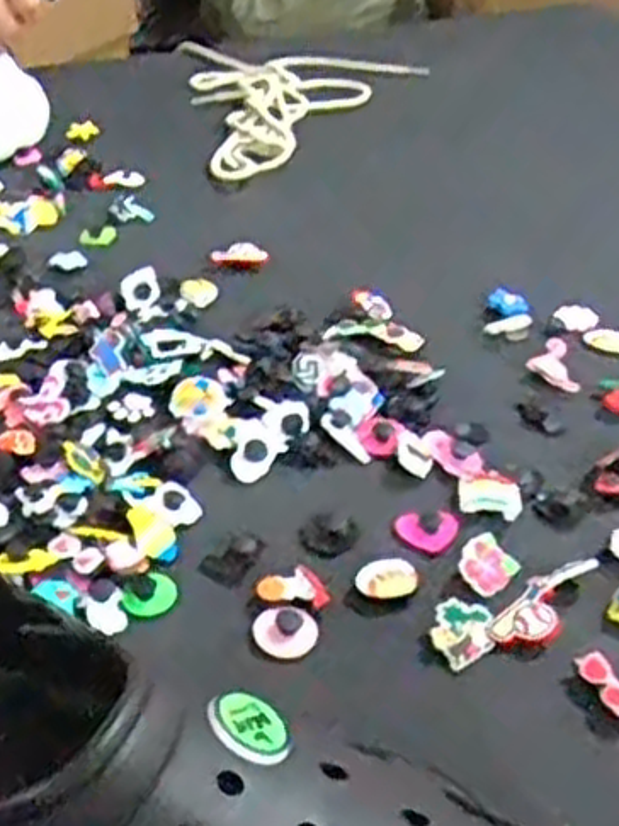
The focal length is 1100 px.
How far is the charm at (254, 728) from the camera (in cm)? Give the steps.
Endpoints: (214, 698), (285, 758)
True size ~ 2.8 cm
Size in the image = sqrt((285 - 214)**2 + (758 - 698)**2) = 93 px
Depth = focal length * true size / size in the image = 1100 * 2.8 / 93 = 33.1 cm
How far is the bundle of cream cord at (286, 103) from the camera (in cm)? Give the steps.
Endpoints: (178, 49), (428, 74)
True size ~ 21.5 cm
Size in the image = sqrt((428 - 178)**2 + (74 - 49)**2) = 251 px
Depth = focal length * true size / size in the image = 1100 * 21.5 / 251 = 94.2 cm
